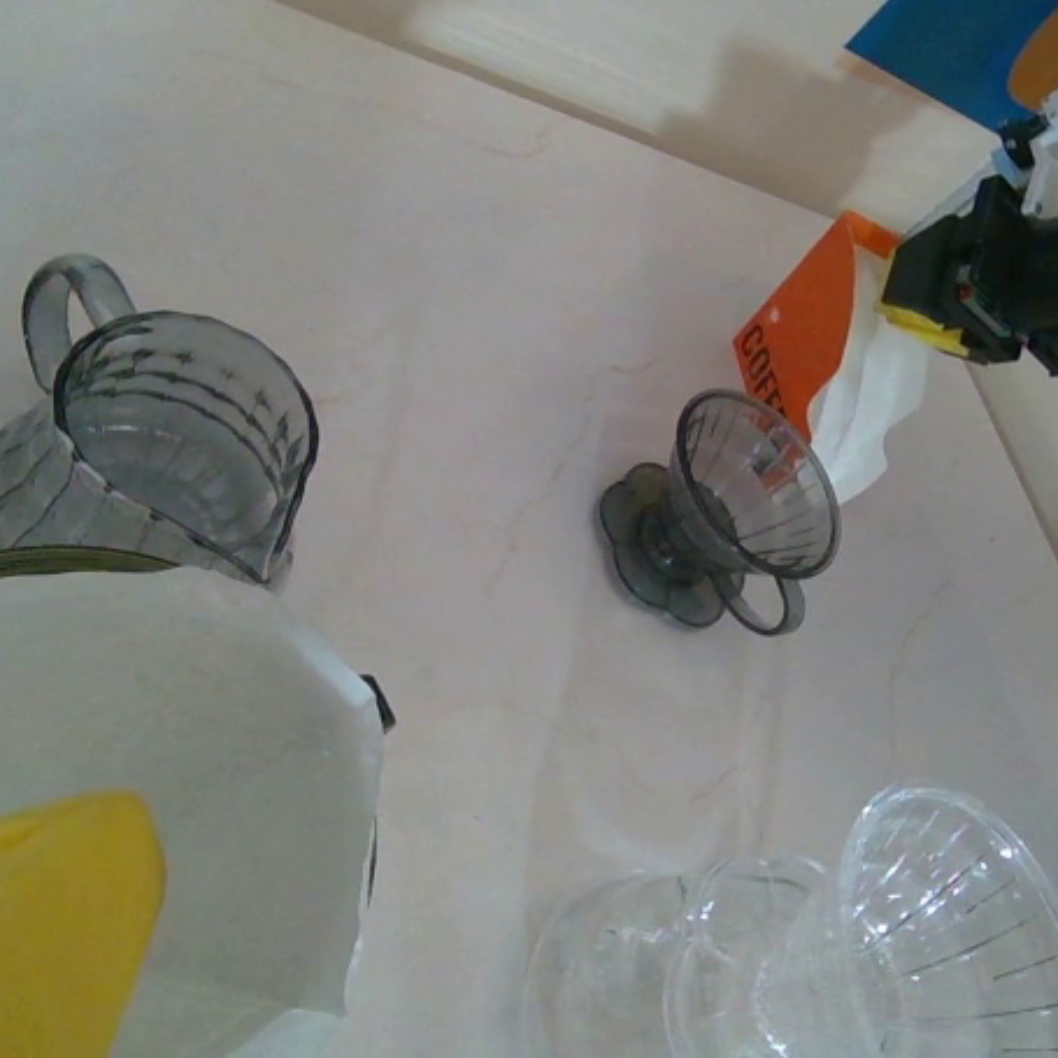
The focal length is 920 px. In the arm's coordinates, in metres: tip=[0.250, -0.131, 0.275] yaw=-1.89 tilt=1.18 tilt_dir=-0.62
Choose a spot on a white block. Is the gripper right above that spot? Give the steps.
White block: at (89, 756)
Where the gripper would land: (310, 971)
Offset right in the picture ~ -0.041 m
Offset up in the picture ~ 0.038 m
Picture right, in the arm's axes = (cos(yaw), sin(yaw)) = (cos(-1.89), sin(-1.89)) = (-0.314, -0.949)
Picture up, in the arm's axes = (-sin(yaw), cos(yaw)) = (0.949, -0.314)
Move = offset right * picture right + offset up * picture up = -0.041 * (-0.314, -0.949) + 0.038 * (0.949, -0.314) = (0.049, 0.027) m
Goal = tip + move = (0.250, -0.131) + (0.049, 0.027) = (0.299, -0.104) m
Length of the move = sqrt(0.049**2 + 0.027**2) = 0.056 m
Lined up (within 0.02 m)? 0.056 >= 0.02, so no
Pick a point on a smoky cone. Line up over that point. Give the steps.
Smoky cone: at (754, 489)
Where the gripper would land: (310, 971)
Offset right in the picture ~ 0.235 m
Offset up in the picture ~ 0.270 m
Picture right, in the arm's axes = (cos(yaw), sin(yaw)) = (cos(-1.89), sin(-1.89)) = (-0.314, -0.949)
Picture up, in the arm's axes = (-sin(yaw), cos(yaw)) = (0.949, -0.314)
Move = offset right * picture right + offset up * picture up = 0.235 * (-0.314, -0.949) + 0.270 * (0.949, -0.314) = (0.182, -0.308) m
Goal = tip + move = (0.250, -0.131) + (0.182, -0.308) = (0.432, -0.439) m
Length of the move = sqrt(0.182**2 + (-0.308)**2) = 0.358 m
Lined up already (within 0.02 m)? 0.358 >= 0.02, so no
